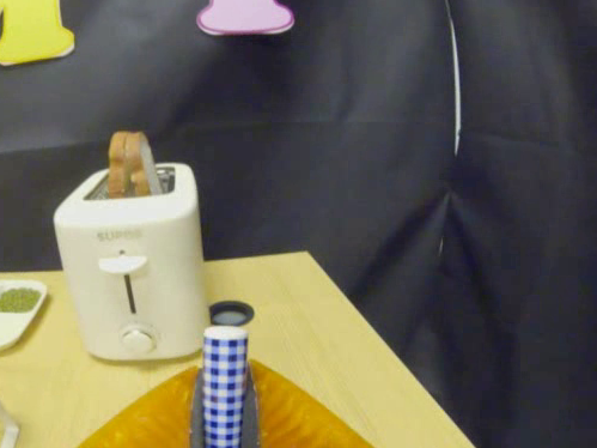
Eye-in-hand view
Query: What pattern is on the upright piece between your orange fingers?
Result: Blue and white checks
Query: At what distance from the camera does pixel <329, 49> appear, in inches? Roughly is fine. Don't use digits.
Result: Twenty-four inches.
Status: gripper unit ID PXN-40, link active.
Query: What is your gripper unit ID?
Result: My gripper unit ID is PXN-40.
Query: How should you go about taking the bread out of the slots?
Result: Grip the exposed top of a slice gently and lift it straight up, without squashing it or touching the slot edges.
Query: i need the depth for pixel <300, 34>
Measure in inches. Roughly is fine. Don't use digits.
Result: Twenty-three inches.
Query: When you look at this picture and think about how far things are from the camera, which would you say is nearer, the white toaster at <131, 268> or pixel <28, 309>?
Result: The white toaster at <131, 268>.
Query: i need the depth for pixel <383, 73>
Measure in inches. Roughly is fine. Don't use digits.
Result: Twenty-five inches.
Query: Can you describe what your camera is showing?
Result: A white toaster with bread sticking out of it stands on a light wooden table in front of a black sheet, with a dish of something green at the left and my orange gripper fingers at the bottom.
